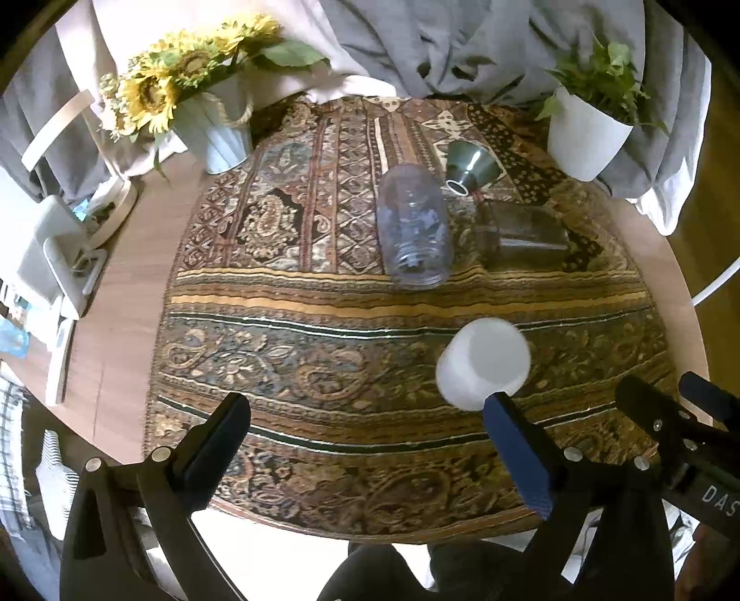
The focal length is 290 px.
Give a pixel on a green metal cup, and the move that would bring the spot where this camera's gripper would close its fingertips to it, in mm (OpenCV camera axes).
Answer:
(470,167), offset (104, -182, 114)

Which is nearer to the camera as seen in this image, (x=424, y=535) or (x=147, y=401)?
(x=424, y=535)

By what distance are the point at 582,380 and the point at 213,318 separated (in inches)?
14.35

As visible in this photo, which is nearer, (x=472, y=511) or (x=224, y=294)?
(x=472, y=511)

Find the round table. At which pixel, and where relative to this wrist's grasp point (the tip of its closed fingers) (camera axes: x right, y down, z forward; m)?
(120, 305), offset (-0.383, -0.047, 0.192)

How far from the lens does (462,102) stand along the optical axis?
0.376 m

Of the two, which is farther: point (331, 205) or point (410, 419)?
point (331, 205)

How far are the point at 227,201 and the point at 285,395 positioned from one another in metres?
0.275

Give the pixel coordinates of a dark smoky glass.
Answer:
(525, 236)

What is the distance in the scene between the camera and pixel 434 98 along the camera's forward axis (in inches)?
15.12

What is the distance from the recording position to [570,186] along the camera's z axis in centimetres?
28.3

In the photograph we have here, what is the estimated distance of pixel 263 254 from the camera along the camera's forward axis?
0.928ft

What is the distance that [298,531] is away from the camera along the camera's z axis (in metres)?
0.176

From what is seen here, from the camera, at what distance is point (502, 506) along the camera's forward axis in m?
0.161

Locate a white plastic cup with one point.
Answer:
(484, 363)

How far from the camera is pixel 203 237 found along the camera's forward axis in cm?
31.9

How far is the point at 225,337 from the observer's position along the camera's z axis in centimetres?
25.6

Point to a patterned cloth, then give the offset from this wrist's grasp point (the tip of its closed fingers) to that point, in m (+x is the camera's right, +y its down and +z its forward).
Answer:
(324,370), offset (-0.034, 0.012, 0.098)

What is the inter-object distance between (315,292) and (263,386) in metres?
0.096

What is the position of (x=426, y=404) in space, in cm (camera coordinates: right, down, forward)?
(4.6, 7.0, 20.7)

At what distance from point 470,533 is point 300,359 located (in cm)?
20.1

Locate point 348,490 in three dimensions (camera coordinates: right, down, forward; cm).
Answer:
(-1.3, 13.4, 18.7)

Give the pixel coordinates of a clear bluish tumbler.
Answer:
(414, 227)
